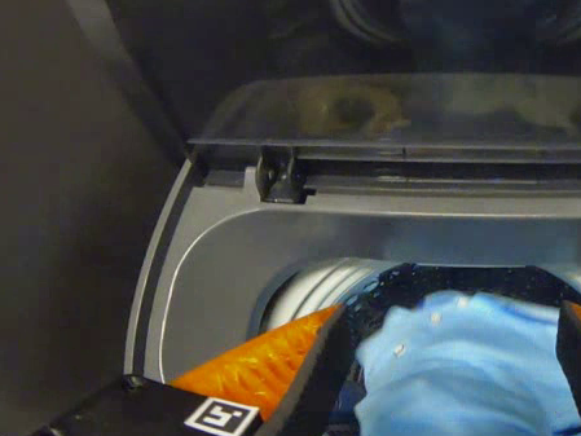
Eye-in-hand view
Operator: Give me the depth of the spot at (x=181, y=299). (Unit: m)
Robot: 0.254 m
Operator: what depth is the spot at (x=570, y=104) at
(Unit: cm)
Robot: 15.4 cm
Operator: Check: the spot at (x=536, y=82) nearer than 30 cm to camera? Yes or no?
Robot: yes
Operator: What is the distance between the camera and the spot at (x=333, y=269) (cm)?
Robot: 29.1 cm
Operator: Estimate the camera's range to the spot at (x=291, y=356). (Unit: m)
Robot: 0.120 m
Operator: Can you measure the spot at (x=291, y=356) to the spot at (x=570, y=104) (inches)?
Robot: 6.6 in
